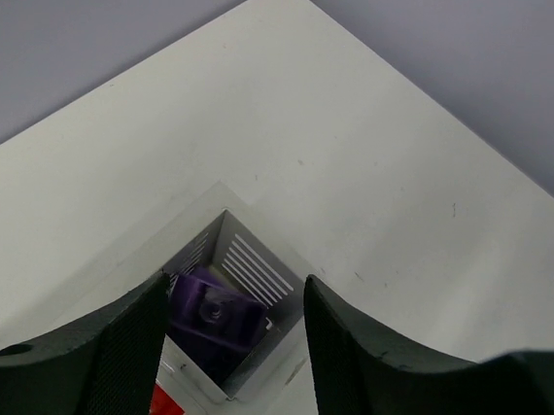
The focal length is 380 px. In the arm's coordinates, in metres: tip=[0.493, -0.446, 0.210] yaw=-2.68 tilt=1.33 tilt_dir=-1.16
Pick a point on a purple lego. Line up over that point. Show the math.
Purple lego: pixel (218, 308)
Spot straight below the gripper: (212, 329)
Error right in the image ~ 0.003 m
Error up in the image ~ 0.013 m
Image right, in the arm's axes = (cos(yaw), sin(yaw)) = (cos(-2.68), sin(-2.68)) = (-0.895, -0.445)
Image up, in the arm's axes = (-sin(yaw), cos(yaw)) = (0.445, -0.895)
Move = error right * image right + error up * image up = 0.003 * (-0.895, -0.445) + 0.013 * (0.445, -0.895) = (0.003, -0.013) m
New position = tip + move = (0.493, -0.446) + (0.003, -0.013) = (0.496, -0.459) m
Length of the move = sqrt(0.003**2 + (-0.013)**2) = 0.013 m
Lined up already (within 0.02 m)? 0.013 < 0.02, so yes
